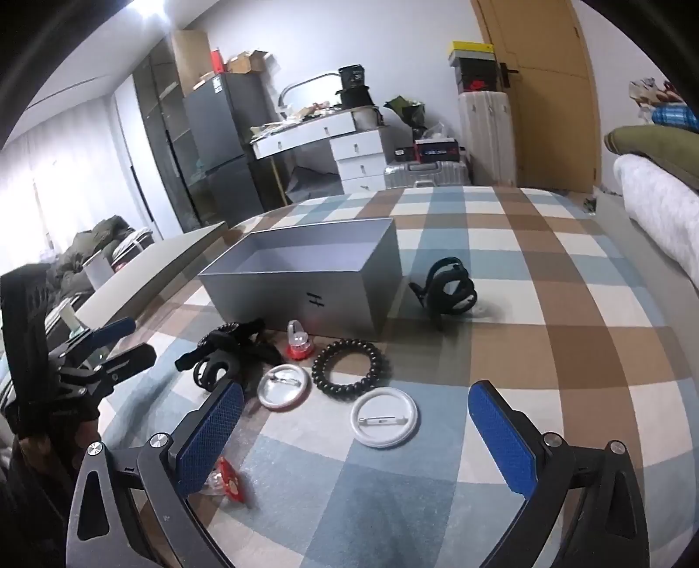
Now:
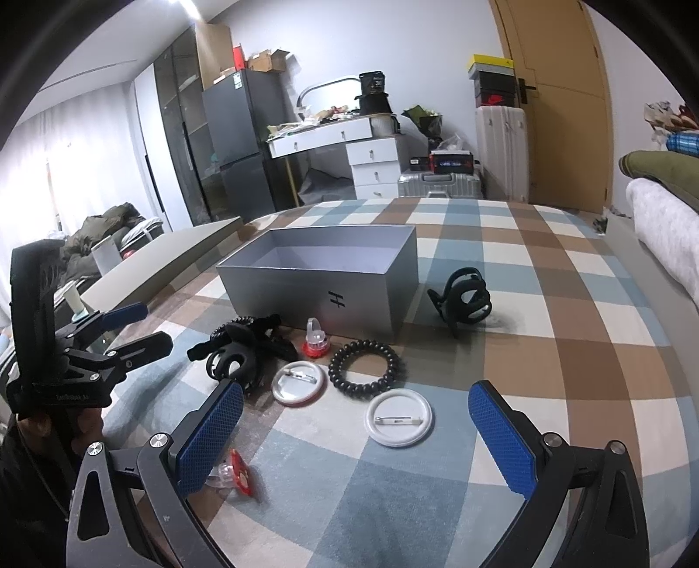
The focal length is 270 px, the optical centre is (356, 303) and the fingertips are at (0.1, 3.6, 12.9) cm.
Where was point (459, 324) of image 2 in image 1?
[444, 316]
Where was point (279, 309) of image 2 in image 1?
[262, 313]
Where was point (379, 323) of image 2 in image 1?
[360, 321]
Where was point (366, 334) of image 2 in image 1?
[349, 332]
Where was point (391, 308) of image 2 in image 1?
[370, 305]
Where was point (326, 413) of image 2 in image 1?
[311, 416]
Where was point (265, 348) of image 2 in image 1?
[249, 354]
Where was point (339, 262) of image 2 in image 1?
[319, 261]
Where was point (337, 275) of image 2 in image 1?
[315, 275]
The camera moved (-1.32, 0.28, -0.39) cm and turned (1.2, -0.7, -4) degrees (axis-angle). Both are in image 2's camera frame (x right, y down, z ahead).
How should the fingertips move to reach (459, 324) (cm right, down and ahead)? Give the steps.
Match in image 1: (444, 316)
Lens distortion: too large to triangulate
Depth by eye ≈ 21.9 cm
Right of the camera ≈ 8.8 cm
Down from the camera ≈ 1.8 cm
Offset = (right, down, depth) - fingertips = (8.8, 1.8, 21.9) - (0.1, 3.6, 12.9) = (8.7, -1.8, 9.0) cm
Between the fingers? no
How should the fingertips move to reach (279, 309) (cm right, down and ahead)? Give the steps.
Match in image 1: (262, 313)
Lens distortion: too large to triangulate
Depth by eye ≈ 24.4 cm
Right of the camera ≈ -7.2 cm
Down from the camera ≈ 0.6 cm
Offset = (right, down, depth) - fingertips = (-7.2, 0.6, 24.4) - (0.1, 3.6, 12.9) = (-7.3, -3.0, 11.5) cm
Between the fingers? no
